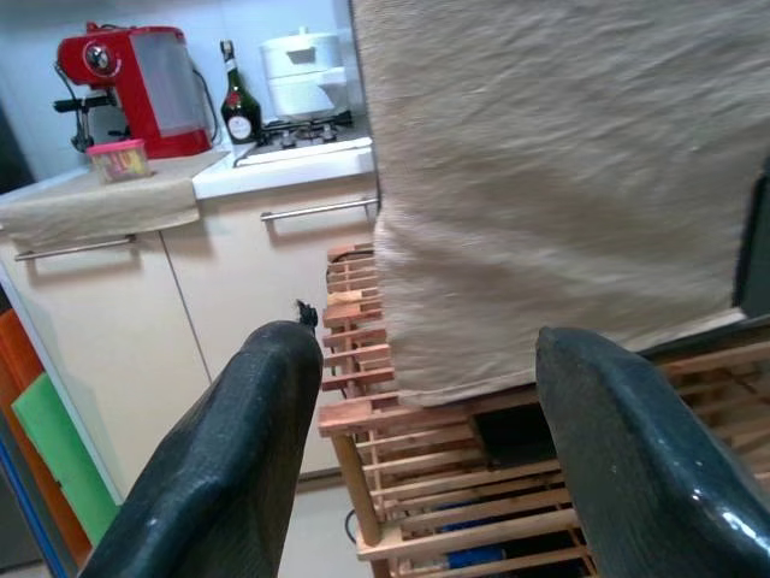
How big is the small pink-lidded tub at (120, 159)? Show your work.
Physical size ≈ 6.6 cm
Opposite edges: (117, 142), (124, 180)
Size in pixels = √((124 - 117)² + (180 - 142)²) = 39 px
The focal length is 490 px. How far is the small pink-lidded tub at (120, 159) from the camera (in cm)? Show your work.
Depth = focal length · physical size / size in pixels = 490 · 6.6 / 39 = 82.9 cm
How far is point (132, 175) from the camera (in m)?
0.892
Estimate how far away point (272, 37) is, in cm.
116.9
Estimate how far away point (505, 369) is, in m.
0.458
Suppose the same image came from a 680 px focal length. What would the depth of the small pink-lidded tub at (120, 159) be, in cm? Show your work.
Depth = focal length · physical size / size in pixels = 680 · 6.6 / 39 = 115.1 cm
